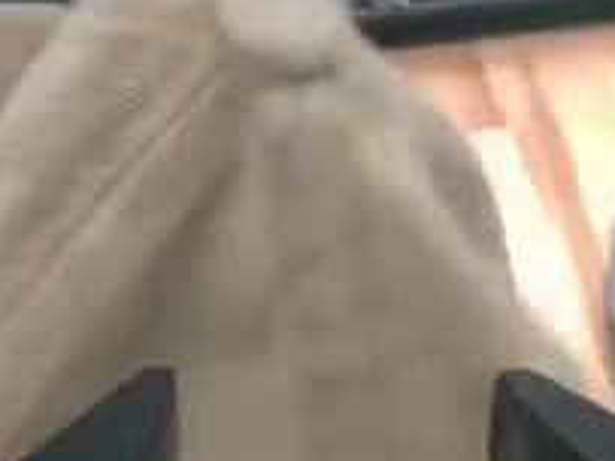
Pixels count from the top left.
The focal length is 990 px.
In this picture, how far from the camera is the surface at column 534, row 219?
39.5 centimeters

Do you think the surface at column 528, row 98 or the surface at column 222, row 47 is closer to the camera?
The surface at column 222, row 47

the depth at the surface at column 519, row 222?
39.4 centimeters

